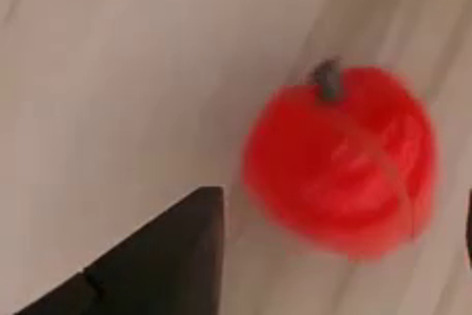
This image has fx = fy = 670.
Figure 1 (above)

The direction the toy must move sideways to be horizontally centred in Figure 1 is left.
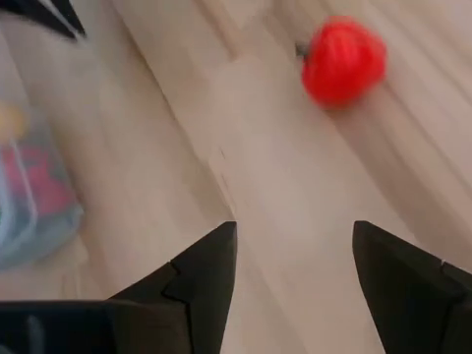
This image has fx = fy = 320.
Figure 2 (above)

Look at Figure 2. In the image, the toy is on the right.
